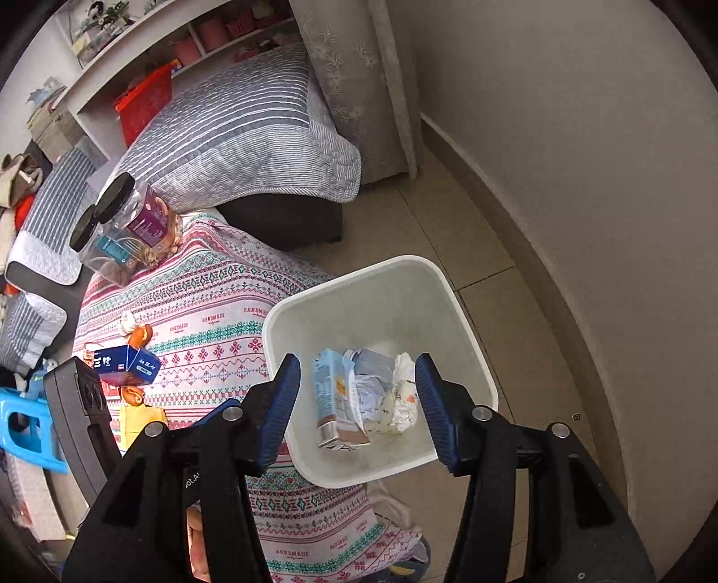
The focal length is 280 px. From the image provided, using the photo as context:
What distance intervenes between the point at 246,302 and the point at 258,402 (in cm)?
28.1

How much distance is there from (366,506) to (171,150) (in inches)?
26.75

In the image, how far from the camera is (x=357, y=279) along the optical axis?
32.6cm

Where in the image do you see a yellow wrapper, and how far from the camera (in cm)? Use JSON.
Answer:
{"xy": [137, 419], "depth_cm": 28.4}

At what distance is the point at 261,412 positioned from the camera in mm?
79

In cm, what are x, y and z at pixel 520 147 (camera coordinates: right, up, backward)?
(30.1, 27.2, -40.0)

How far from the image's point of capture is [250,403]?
0.08m

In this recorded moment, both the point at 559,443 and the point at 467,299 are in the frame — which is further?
the point at 467,299

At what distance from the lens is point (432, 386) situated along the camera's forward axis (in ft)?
0.31

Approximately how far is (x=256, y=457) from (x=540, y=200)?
55.5cm

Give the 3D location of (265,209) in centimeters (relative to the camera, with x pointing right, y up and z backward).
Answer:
(-18.0, 16.0, -49.6)

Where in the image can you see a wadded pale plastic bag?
(373, 386)

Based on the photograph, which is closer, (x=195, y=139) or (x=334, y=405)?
(x=334, y=405)

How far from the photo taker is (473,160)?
0.58 metres

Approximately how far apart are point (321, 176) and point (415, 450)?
0.39 meters

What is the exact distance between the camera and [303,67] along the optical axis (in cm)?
44.8

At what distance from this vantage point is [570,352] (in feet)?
1.43

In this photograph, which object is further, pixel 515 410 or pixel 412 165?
pixel 412 165

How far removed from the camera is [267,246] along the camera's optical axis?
1.672ft
